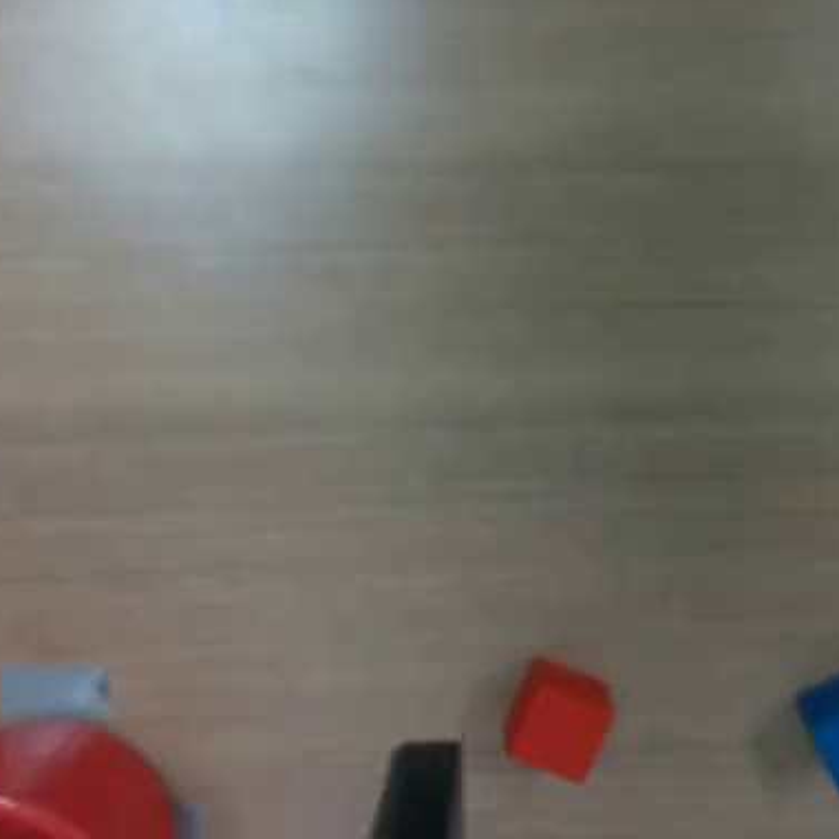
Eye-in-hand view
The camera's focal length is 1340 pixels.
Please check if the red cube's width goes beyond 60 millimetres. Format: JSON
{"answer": false}
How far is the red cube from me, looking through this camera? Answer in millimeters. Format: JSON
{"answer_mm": 410}
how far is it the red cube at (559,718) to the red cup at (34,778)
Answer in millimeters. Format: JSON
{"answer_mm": 148}
